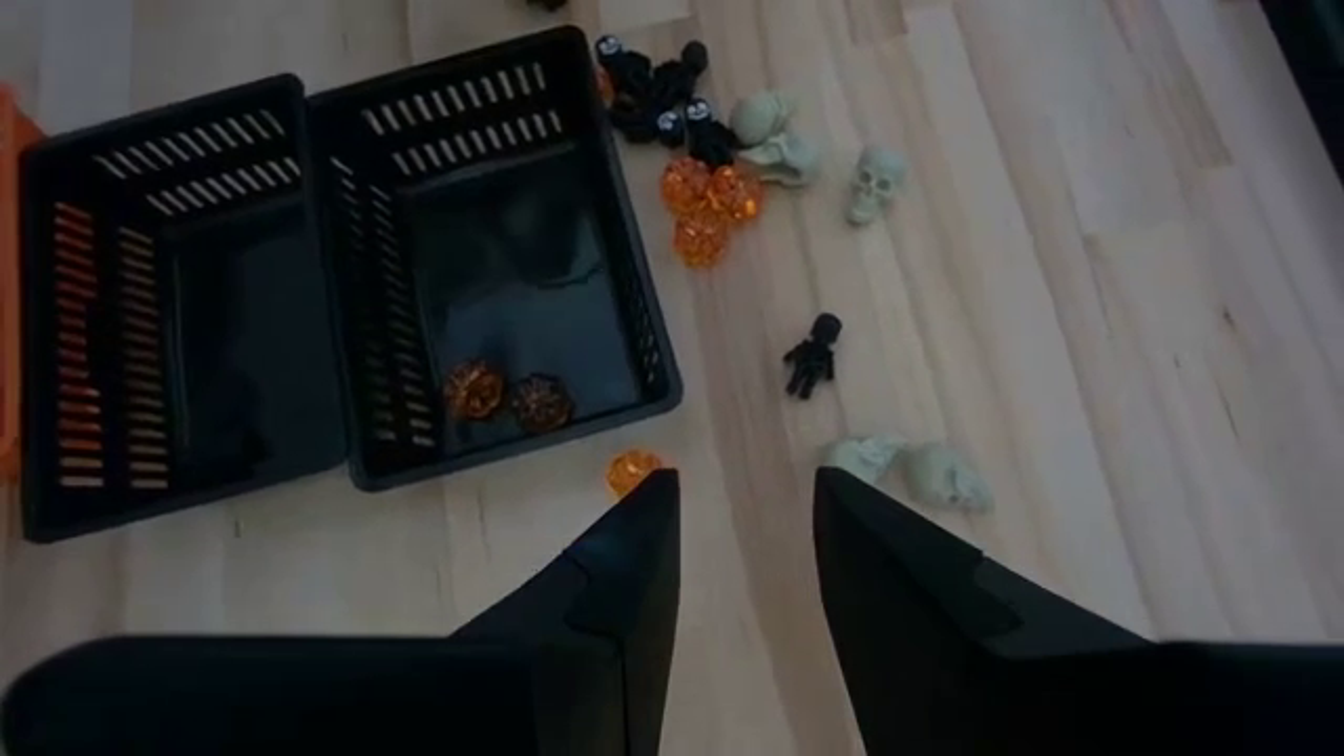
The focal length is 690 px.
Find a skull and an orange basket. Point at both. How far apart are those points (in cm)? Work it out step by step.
Skull: pixel (878, 171), depth ≈ 28.3 cm
Orange basket: pixel (22, 133), depth ≈ 26.0 cm
Difference in the image plane ≈ 33.5 cm
Depth difference = 28.3 - 26.0 = 2.3 cm
Distance = sqrt(difference in the image plane^2 + depth difference^2) = sqrt(33.5^2 + 2.3^2) = 33.6 cm
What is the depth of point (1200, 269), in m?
0.281
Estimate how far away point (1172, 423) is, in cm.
26.7
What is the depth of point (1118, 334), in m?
0.276
